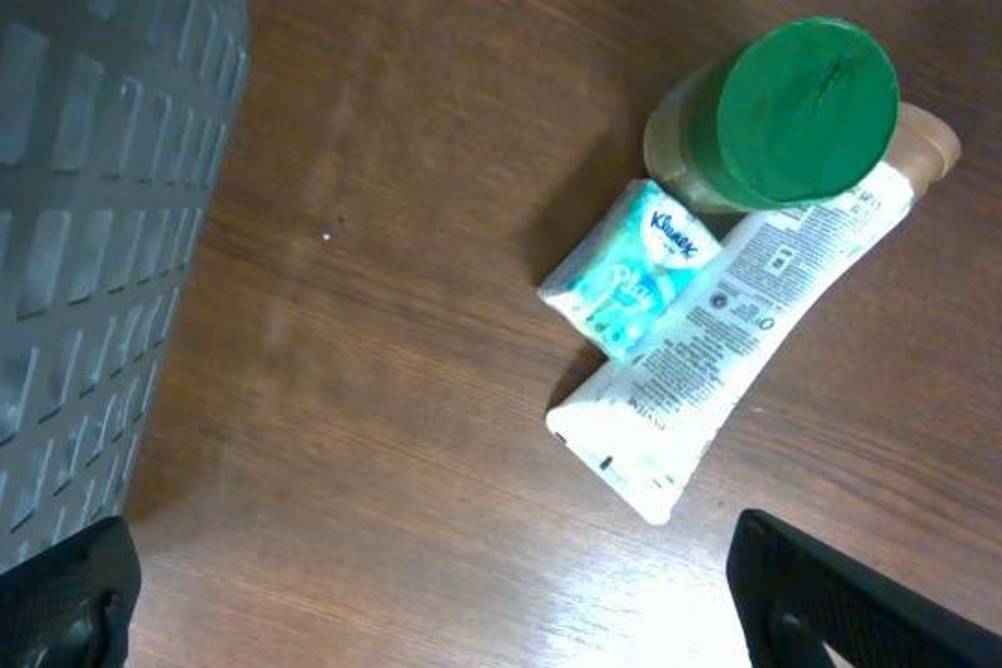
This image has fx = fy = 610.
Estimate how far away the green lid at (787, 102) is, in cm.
22.2
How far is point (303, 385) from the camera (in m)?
0.323
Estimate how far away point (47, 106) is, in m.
0.123
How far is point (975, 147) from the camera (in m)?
0.299
